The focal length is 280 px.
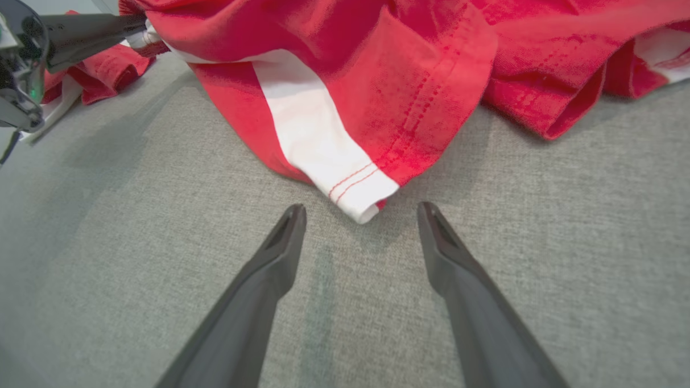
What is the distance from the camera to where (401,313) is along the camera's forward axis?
9.6 cm

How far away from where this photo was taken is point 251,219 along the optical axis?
0.14 meters

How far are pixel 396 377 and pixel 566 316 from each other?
55mm

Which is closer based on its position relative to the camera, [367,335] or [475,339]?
[475,339]

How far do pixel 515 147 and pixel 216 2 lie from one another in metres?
0.19

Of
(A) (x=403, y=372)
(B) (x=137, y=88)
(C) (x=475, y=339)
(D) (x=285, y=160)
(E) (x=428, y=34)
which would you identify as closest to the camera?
(C) (x=475, y=339)

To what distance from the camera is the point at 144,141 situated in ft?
0.70

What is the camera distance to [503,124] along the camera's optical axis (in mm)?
125

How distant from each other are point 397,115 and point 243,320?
0.281 feet

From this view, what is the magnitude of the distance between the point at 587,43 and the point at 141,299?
22.0cm

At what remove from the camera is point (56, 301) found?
0.538ft

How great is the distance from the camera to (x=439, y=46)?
10.4 cm

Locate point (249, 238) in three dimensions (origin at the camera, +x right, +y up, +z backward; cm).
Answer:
(-4.5, -2.1, -13.3)

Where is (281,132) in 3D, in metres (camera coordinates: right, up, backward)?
(-0.034, 0.033, -0.149)

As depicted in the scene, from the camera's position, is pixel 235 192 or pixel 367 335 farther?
pixel 235 192

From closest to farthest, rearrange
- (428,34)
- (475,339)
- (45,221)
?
(475,339) < (428,34) < (45,221)

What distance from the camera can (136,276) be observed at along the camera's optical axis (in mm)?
147

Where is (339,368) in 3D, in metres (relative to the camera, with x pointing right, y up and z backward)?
(-0.002, -0.059, -0.095)

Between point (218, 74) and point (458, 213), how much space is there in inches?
6.83

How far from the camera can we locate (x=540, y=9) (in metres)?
0.11

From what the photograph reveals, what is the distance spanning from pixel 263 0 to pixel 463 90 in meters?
0.11

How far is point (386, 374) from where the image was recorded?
3.52 inches

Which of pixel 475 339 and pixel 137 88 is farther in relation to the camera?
pixel 137 88
